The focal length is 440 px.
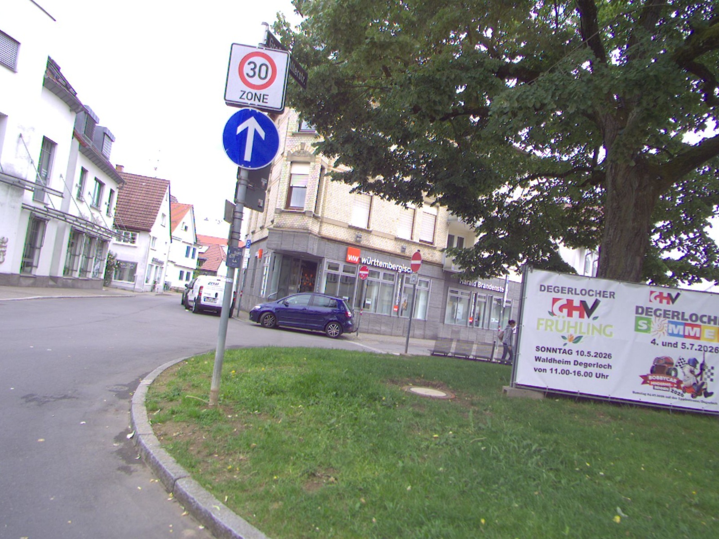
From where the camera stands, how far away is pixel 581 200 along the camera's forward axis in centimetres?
1194

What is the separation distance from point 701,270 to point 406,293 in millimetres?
14170

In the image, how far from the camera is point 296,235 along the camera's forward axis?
1931cm

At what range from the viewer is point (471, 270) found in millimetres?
12236

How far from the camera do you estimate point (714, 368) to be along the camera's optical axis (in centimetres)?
656

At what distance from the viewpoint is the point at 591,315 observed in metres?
6.74

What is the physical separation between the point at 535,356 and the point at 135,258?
3688 cm

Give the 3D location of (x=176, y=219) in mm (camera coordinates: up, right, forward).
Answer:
(5471, -20815, 51637)

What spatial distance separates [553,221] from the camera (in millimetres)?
13768

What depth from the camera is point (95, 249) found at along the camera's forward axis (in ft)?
91.3

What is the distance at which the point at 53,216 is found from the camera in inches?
831

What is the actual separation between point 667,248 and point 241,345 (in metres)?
10.8

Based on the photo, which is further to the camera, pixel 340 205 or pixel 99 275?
pixel 99 275

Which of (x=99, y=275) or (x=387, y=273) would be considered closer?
(x=387, y=273)

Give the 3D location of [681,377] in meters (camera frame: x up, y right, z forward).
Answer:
(-1.60, 4.98, 6.59)

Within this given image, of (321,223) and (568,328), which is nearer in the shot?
(568,328)

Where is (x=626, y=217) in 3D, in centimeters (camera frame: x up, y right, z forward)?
(89, 476, 772)

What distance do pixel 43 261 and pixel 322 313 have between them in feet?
45.4

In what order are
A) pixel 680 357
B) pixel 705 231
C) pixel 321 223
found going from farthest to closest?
pixel 321 223
pixel 705 231
pixel 680 357

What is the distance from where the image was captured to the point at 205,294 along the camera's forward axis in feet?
64.5

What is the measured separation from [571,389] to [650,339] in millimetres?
1440

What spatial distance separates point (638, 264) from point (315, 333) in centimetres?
1253

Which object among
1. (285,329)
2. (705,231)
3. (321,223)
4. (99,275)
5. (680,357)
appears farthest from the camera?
(99,275)
